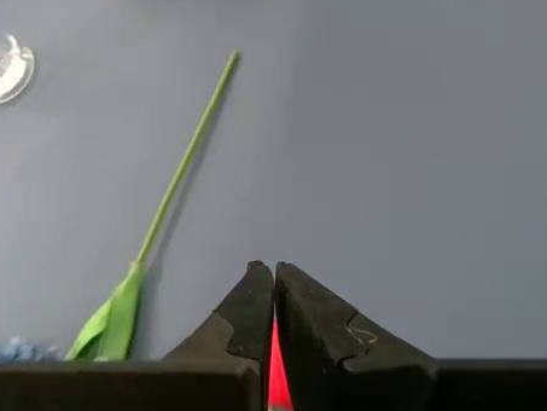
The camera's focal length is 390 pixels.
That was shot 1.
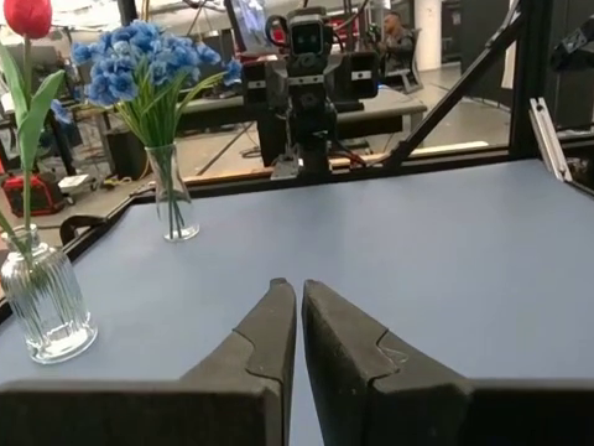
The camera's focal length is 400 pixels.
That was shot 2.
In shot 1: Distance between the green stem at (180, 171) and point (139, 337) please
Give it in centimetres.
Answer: 11.5
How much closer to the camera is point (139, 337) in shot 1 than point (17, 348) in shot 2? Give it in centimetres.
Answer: 14.4
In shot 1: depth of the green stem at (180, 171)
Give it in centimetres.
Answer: 27.4
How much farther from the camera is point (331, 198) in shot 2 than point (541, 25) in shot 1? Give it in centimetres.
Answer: 42.3
